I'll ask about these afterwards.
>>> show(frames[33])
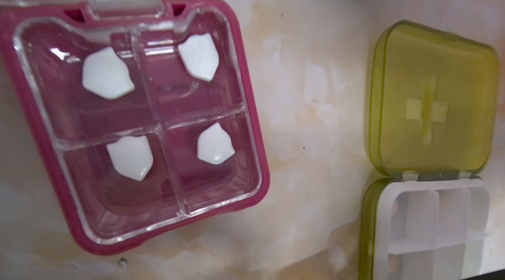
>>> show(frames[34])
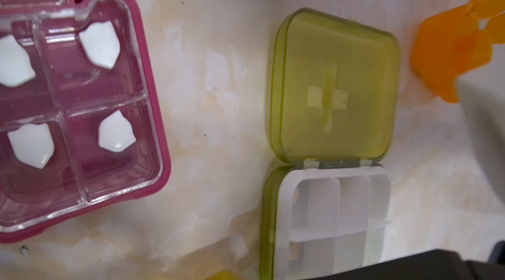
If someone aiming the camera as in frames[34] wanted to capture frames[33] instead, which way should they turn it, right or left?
Left.

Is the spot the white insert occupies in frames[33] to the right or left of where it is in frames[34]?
Right.

